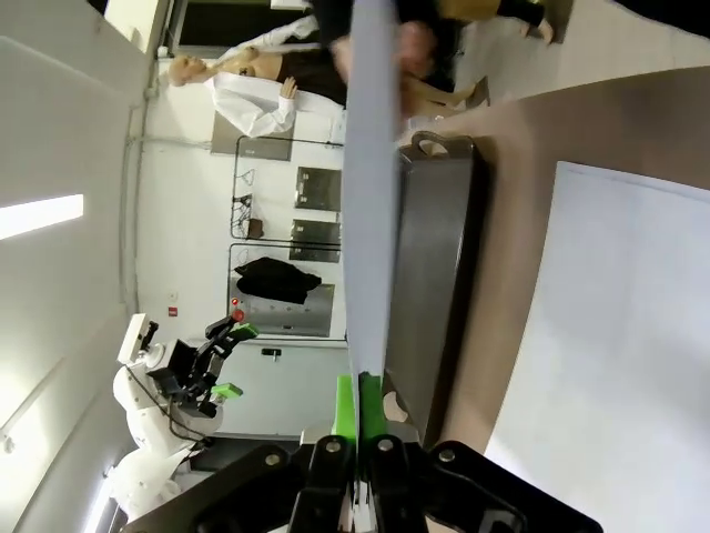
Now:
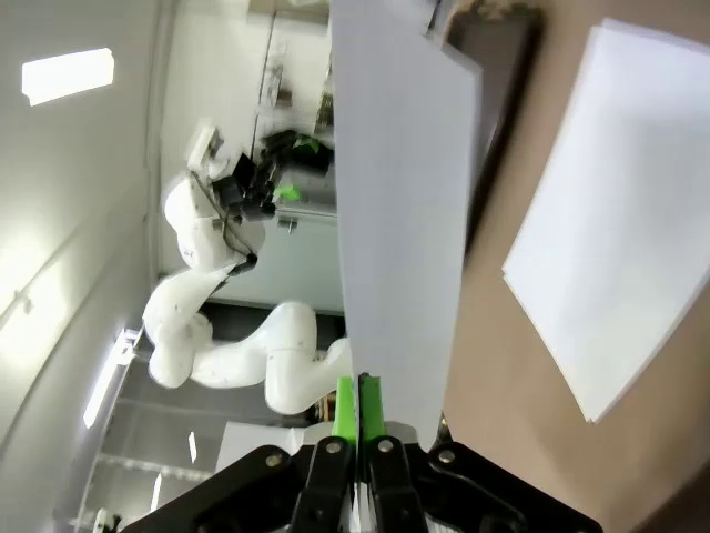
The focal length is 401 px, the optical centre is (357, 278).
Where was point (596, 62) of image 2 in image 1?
[566, 215]
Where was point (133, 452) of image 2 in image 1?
out of view
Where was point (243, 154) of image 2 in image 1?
[179, 341]
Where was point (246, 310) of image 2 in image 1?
[240, 441]
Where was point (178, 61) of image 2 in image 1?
[149, 192]
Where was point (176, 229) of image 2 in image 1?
[127, 411]
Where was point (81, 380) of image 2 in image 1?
[71, 516]
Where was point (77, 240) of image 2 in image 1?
[57, 375]
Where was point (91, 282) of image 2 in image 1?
[74, 419]
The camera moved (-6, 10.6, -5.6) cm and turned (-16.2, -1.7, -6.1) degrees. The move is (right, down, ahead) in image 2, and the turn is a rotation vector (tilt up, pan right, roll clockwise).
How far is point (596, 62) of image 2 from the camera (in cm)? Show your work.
Same point in image 1: (566, 215)
Lens distortion: too large to triangulate
Depth ≈ 30.0 cm
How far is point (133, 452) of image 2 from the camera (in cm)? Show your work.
Same point in image 1: out of view, so can't triangulate
Depth ≈ 294.6 cm
